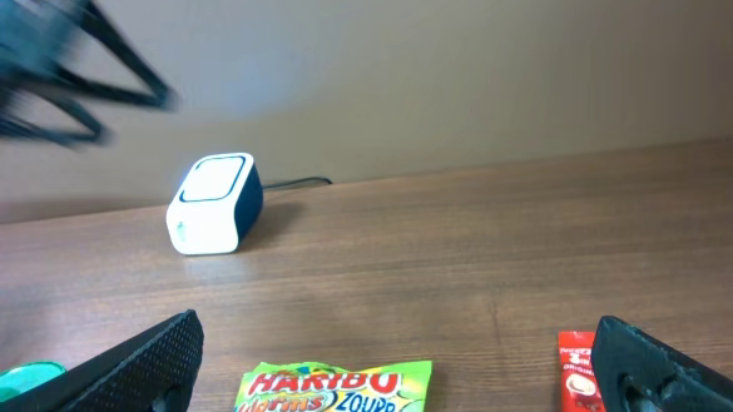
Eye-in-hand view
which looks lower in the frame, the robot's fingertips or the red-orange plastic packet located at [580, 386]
the red-orange plastic packet located at [580, 386]

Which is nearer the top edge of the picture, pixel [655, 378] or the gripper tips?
the gripper tips

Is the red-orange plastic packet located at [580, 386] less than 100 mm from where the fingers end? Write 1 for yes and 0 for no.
0

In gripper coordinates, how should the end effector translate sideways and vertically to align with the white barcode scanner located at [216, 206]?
left 218 mm / down 151 mm

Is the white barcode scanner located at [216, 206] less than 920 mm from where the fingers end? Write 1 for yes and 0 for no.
1

